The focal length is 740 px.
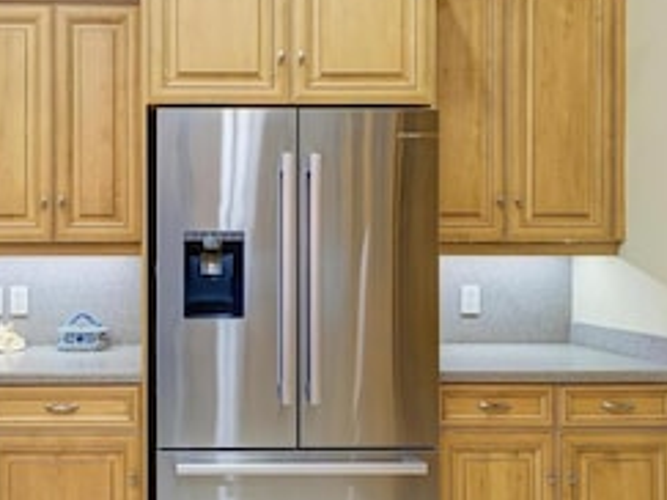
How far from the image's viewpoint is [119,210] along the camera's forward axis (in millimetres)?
2907

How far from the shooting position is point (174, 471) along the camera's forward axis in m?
2.44

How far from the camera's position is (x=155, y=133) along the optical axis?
8.07 ft

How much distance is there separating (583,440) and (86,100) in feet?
7.33

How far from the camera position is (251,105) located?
2522mm

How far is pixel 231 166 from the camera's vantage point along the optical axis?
8.04ft

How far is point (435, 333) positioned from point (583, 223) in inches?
37.9

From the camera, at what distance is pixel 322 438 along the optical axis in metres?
2.54

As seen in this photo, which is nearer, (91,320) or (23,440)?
(23,440)

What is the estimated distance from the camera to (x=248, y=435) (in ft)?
8.15

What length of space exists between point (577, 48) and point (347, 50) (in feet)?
3.60

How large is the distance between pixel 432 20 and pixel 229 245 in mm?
1031

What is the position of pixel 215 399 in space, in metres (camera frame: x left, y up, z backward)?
(0.41, -0.50, -2.46)

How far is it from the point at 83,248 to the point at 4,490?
997mm

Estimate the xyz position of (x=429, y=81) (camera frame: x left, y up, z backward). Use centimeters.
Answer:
(-29, 57, -265)

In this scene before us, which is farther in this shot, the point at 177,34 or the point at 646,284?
the point at 646,284

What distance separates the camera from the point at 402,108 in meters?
2.62

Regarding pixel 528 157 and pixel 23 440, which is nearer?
pixel 23 440

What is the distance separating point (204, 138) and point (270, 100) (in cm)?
27

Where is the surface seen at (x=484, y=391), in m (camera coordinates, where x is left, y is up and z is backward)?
(-0.49, -0.50, -2.87)

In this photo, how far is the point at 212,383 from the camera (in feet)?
8.07
